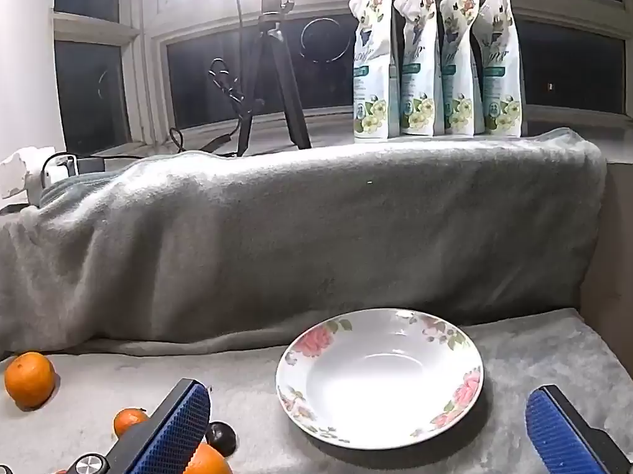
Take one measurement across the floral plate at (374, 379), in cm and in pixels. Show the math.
True span ≈ 17.5 cm
Edges: (276, 379), (482, 379)
Span in the image = 482 − 276 = 206 px
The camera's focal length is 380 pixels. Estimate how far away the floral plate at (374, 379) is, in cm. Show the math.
Distance = focal length × true span / span in the image = 380 × 17.5 / 206 = 32.3 cm
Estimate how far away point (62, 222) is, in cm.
32.2
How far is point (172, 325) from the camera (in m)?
0.402
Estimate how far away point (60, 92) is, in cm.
57.6
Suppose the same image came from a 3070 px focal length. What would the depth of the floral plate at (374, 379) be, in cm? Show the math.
Distance = focal length × true span / span in the image = 3070 × 17.5 / 206 = 260.8 cm
